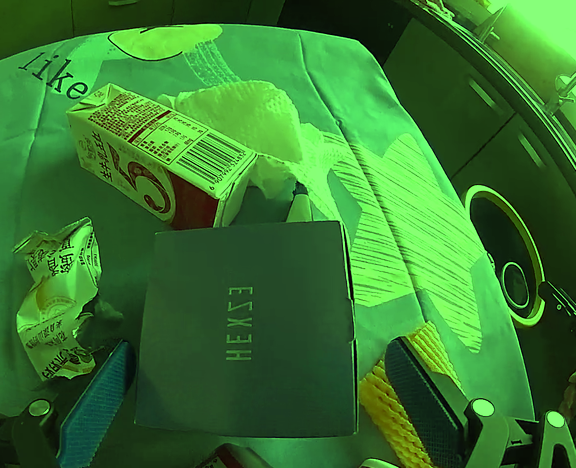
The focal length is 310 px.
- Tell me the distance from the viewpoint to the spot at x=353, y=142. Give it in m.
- 0.269 m
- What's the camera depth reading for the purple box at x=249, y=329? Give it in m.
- 0.096 m
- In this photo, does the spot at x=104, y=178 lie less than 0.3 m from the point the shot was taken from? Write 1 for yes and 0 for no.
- 1
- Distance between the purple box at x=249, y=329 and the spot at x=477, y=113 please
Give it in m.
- 0.825 m
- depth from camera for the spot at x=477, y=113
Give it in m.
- 0.645 m
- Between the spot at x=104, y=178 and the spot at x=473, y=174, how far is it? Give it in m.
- 0.837 m
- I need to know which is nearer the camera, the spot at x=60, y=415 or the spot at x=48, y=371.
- the spot at x=60, y=415
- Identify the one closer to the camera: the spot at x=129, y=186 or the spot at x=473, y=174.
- the spot at x=129, y=186
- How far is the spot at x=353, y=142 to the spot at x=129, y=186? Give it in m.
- 0.194 m
